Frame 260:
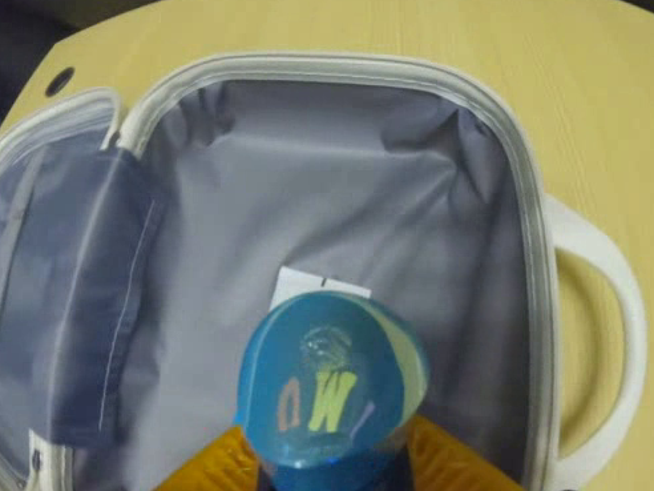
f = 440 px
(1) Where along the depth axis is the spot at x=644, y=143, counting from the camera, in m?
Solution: 0.260 meters.
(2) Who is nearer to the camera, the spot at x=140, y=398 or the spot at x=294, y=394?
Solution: The spot at x=294, y=394.
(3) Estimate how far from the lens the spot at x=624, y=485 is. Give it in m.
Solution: 0.172 meters.
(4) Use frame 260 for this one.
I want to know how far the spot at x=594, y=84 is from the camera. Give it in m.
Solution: 0.289 meters.
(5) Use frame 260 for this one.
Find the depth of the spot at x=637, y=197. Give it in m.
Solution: 0.244 meters.
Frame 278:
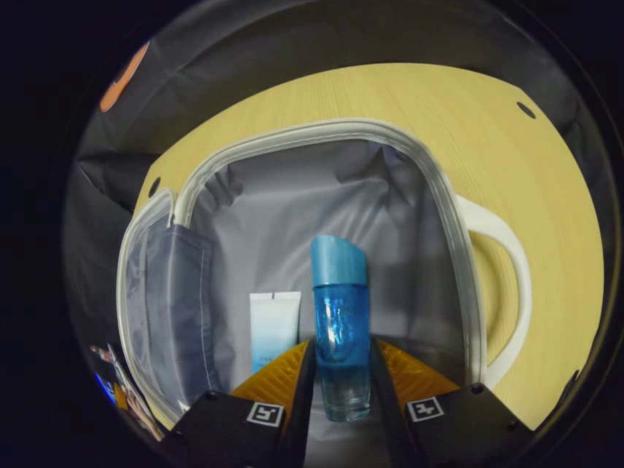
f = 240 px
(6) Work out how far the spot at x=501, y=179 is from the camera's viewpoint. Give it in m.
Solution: 0.198 meters.
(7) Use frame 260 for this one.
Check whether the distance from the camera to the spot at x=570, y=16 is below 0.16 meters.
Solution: No.
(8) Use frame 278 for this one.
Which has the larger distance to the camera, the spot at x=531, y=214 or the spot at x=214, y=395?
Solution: The spot at x=531, y=214.
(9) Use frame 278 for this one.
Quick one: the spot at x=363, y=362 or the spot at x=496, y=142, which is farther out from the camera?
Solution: The spot at x=496, y=142.
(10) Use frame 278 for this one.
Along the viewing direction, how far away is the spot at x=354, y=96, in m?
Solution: 0.303 meters.
